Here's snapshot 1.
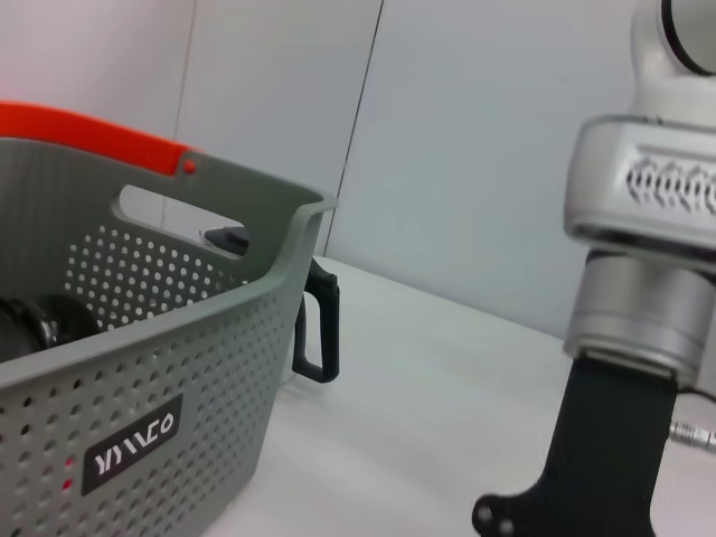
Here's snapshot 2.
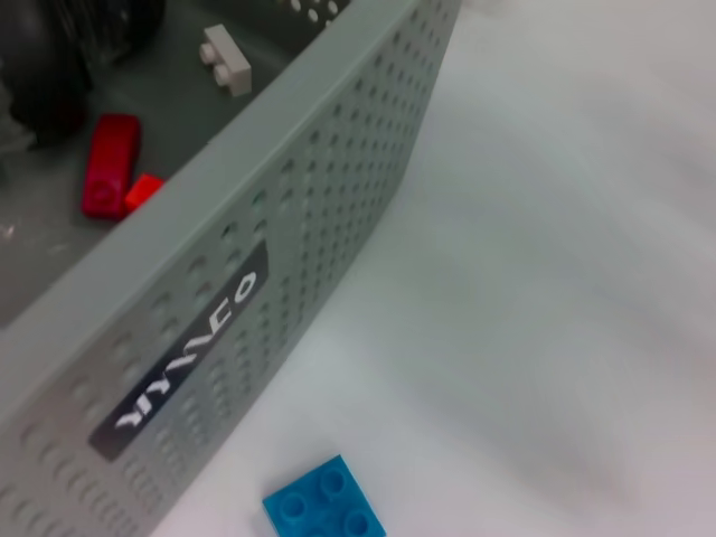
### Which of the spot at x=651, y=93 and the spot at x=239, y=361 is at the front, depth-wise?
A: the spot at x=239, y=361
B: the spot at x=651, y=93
A

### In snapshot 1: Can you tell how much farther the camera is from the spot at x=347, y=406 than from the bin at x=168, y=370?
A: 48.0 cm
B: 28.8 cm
B

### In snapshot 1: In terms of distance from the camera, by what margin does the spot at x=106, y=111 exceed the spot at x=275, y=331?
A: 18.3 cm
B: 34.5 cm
A

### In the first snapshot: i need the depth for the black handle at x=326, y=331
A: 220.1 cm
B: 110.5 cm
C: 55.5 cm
C

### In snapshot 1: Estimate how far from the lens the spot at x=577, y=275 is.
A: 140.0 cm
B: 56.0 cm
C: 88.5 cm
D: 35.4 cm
C

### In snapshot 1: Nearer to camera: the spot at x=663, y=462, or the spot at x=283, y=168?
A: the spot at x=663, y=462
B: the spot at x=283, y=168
A

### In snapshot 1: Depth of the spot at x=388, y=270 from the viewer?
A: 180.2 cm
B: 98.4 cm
B

